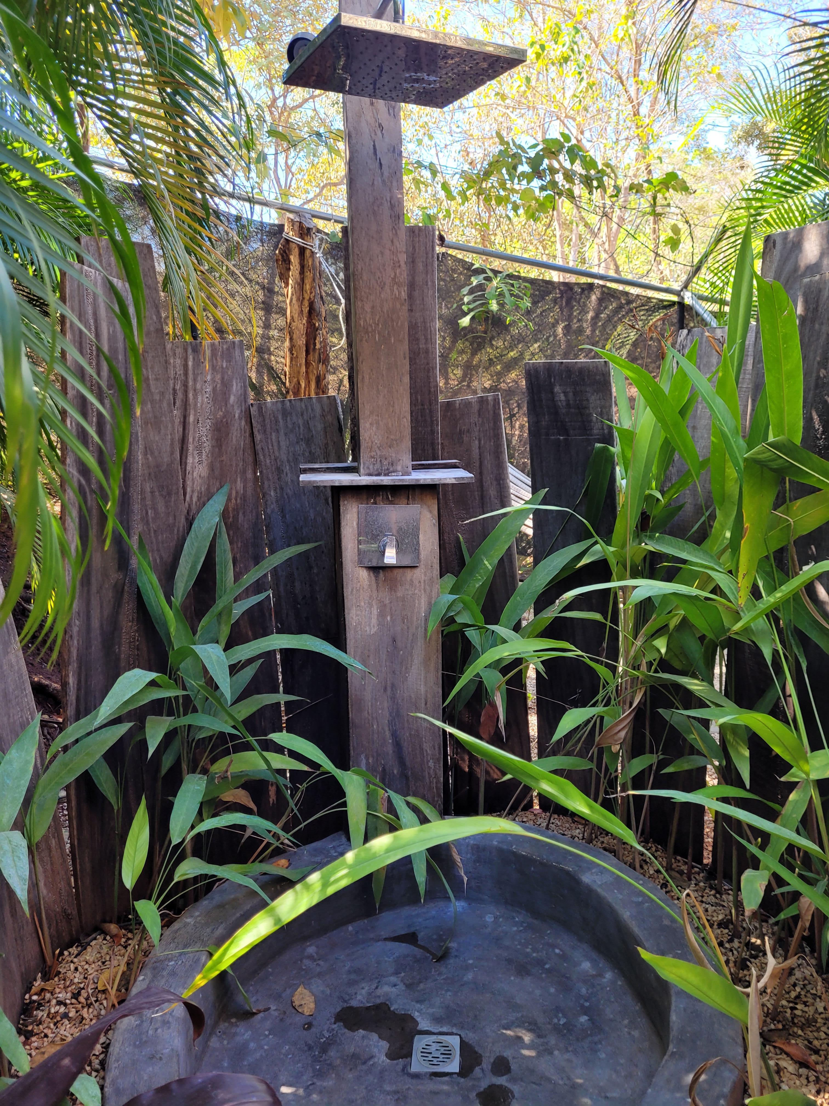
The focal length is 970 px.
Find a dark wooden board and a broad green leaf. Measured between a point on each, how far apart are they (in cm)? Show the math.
Dark wooden board: at (102, 609), depth: about 246.4 cm
Broad green leaf: at (543, 783), depth: about 159.9 cm
Difference across the image: about 102.7 cm
Depth difference = 246.4 - 159.9 = 86.5 cm
Straight-line distance = sqrt(difference across the image^2 + depth difference^2) = sqrt(102.7^2 + 86.5^2) = 134.3 cm
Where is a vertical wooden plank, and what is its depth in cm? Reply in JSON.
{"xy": [165, 553], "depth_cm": 258.7}
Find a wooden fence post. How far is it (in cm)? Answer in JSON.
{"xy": [307, 572], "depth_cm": 286.5}
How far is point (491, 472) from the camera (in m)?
2.95
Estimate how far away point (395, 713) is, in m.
2.67
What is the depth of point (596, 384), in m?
2.79
